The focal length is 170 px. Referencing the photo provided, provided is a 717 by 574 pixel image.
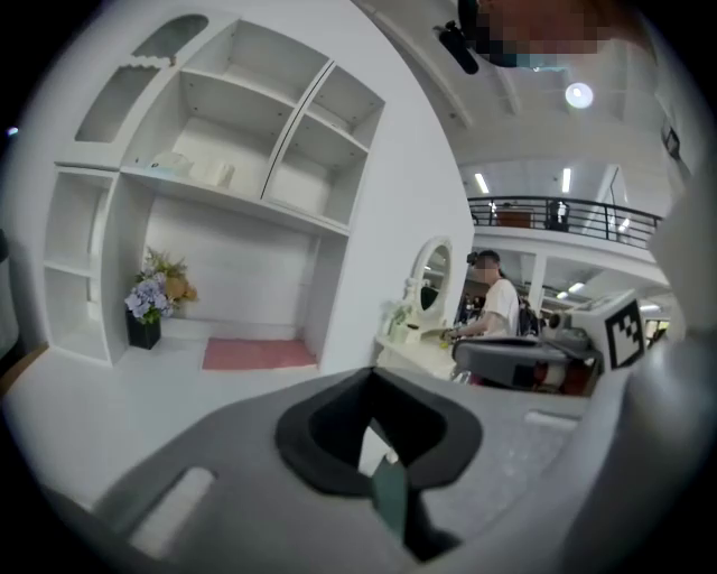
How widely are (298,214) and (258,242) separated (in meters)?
0.273

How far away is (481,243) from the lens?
104.62 inches

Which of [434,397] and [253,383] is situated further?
[253,383]

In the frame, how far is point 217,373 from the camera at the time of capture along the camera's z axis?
430 millimetres

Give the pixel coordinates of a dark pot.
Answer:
[143,331]

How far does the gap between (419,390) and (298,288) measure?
30.49 inches

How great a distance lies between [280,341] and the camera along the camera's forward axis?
2.418ft

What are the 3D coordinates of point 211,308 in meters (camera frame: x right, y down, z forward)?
(-0.605, 0.095, 0.537)

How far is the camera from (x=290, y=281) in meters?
0.741

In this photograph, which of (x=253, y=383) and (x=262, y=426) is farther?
(x=253, y=383)

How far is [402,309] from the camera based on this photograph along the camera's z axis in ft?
3.589

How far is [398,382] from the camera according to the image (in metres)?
0.083

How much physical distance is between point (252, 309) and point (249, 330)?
9.5 cm

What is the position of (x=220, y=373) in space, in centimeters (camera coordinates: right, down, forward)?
(-48.8, 30.4, 43.6)

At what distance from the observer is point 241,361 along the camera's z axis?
1.714 feet

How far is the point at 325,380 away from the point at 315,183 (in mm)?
814

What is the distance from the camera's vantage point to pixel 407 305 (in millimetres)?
1118
